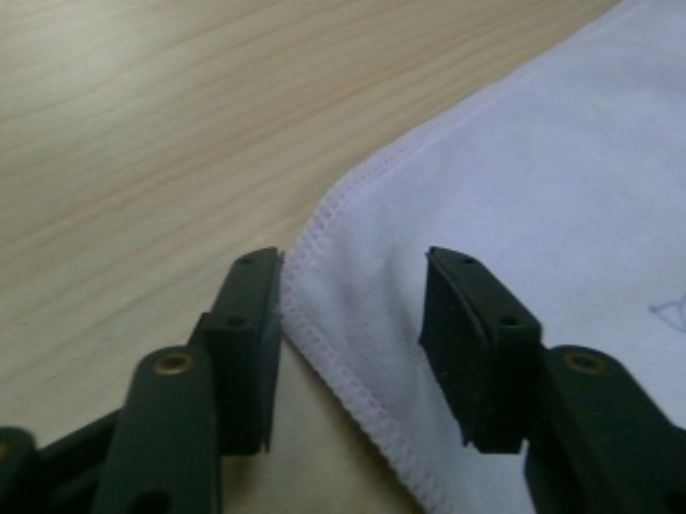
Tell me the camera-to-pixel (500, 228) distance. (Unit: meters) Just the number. 0.137
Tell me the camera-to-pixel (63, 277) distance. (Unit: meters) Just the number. 0.106
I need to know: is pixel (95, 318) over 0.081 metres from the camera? yes
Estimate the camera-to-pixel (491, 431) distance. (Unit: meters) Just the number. 0.077
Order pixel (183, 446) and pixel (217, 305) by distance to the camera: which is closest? pixel (183, 446)
